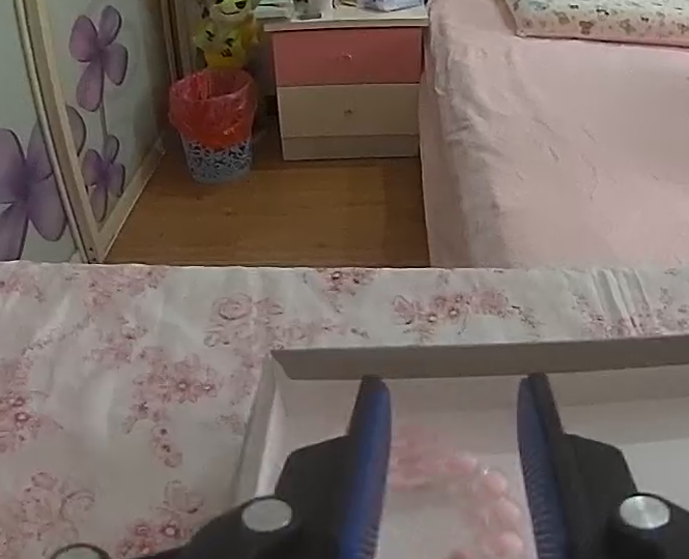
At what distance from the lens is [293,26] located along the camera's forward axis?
1.70 metres

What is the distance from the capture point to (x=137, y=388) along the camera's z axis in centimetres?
26.6

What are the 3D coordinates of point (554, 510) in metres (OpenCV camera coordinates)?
(0.028, 0.032, 0.080)

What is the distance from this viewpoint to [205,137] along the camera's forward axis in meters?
1.79

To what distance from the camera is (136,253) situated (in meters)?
1.63

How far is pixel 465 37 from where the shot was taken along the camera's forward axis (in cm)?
150.9

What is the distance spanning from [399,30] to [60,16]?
91.5 centimetres

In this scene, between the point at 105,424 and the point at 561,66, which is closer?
the point at 105,424

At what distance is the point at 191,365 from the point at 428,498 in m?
0.12

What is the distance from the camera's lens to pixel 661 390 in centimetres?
22.7

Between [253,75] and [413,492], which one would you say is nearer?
[413,492]

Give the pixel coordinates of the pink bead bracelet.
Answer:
(451, 532)

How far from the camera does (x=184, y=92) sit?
1.83 metres

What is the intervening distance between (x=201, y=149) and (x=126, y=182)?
24.4 cm

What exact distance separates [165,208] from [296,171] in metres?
0.41

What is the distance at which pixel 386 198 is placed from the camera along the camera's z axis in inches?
69.19

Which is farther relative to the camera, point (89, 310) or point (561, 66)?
point (561, 66)

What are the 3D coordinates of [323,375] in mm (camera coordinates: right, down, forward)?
(-8, 35, 235)
